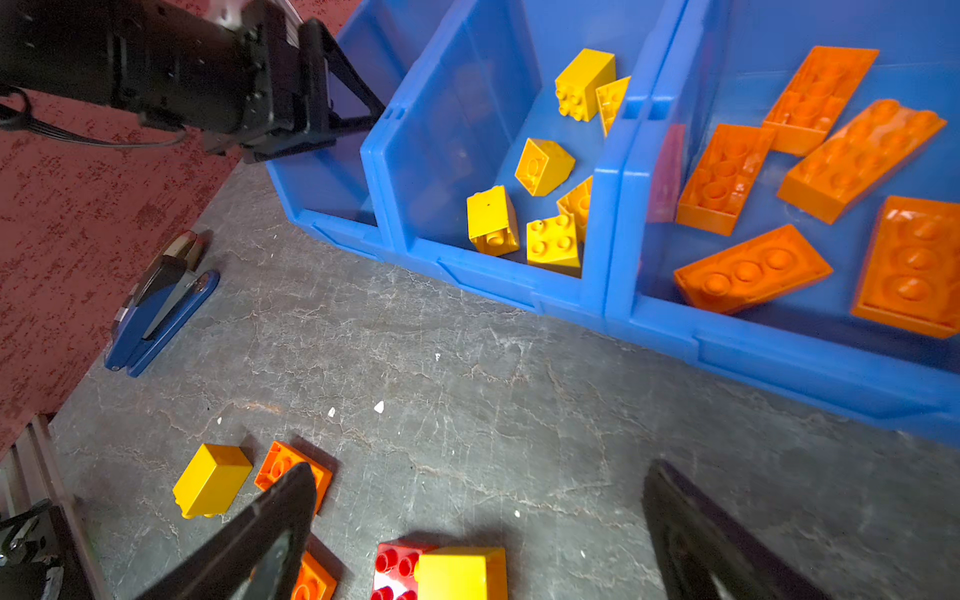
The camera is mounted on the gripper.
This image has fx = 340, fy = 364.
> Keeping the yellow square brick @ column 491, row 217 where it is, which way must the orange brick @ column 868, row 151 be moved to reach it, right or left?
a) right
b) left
b
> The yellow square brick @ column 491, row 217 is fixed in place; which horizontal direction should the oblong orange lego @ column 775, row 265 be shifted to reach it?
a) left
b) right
a
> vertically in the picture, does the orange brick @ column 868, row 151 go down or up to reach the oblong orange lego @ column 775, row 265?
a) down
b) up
a
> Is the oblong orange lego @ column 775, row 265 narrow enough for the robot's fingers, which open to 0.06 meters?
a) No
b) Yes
b
